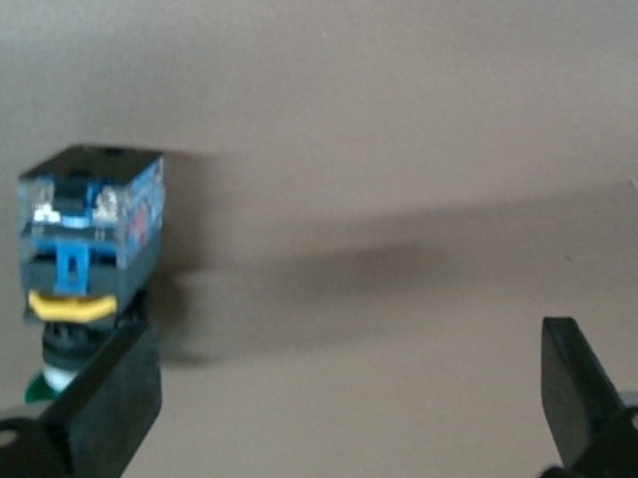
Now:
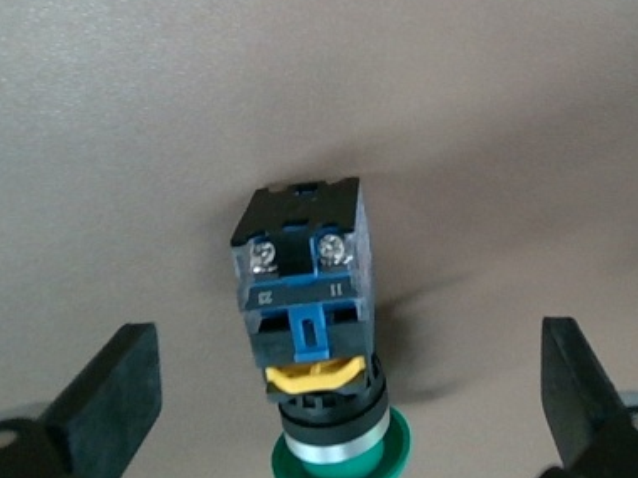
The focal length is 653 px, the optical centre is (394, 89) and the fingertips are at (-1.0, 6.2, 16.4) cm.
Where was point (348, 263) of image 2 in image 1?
[117, 216]
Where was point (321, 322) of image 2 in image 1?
[84, 263]
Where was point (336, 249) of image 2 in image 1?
[110, 202]
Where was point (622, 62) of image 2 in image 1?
[418, 137]
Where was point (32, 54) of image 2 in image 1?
out of view
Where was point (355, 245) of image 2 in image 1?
[128, 203]
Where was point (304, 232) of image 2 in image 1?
[87, 181]
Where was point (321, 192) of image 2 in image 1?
[123, 156]
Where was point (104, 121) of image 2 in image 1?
out of view
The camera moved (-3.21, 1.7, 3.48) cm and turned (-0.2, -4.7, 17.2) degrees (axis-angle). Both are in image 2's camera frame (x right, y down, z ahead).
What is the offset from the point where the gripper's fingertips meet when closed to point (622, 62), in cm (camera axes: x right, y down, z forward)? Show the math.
In image 1: (418, 137)
Lens distortion: small
With the camera's turn undone = (418, 137) rotated by (0.2, 4.7, -17.2) degrees = (484, 118)
Disparity in x = 484 - 622 = -138 px
Pixels from centre = 484 - 394 = 90 px
Depth = (focal length * move right - pixels from centre * move ahead) / disparity = (653 * (-3.21) - 90 * 3.48) / (-138) = (-2096.13 - 313.2) / (-138) = -2409.33 / (-138) = 17.5 cm
Right of the camera = (x - centre x) * depth / focal length = (622 - 394) * 17.5 / 653 = 6.1 cm
Down from the camera = (y - centre y) * depth / focal length = (62 - 89) * 17.5 / 653 = -0.7 cm
Offset = (right, down, depth) - fingertips = (6.1, -0.7, 17.5) - (-1.0, 6.2, 16.4) = (7.1, -6.9, 1.1) cm
Between the fingers? no
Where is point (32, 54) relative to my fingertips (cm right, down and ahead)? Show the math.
In image 1: out of view, so can't triangulate
Depth: about 17.1 cm
Right of the camera = (x - centre x) * depth / focal length = (32 - 394) * 17.1 / 653 = -9.5 cm
Down from the camera = (y - centre y) * depth / focal length = (54 - 89) * 17.1 / 653 = -0.9 cm
Offset = (right, down, depth) - fingertips = (-9.5, -0.9, 17.1) - (-1.0, 6.2, 16.4) = (-8.5, -7.1, 0.7) cm
Between the fingers? no
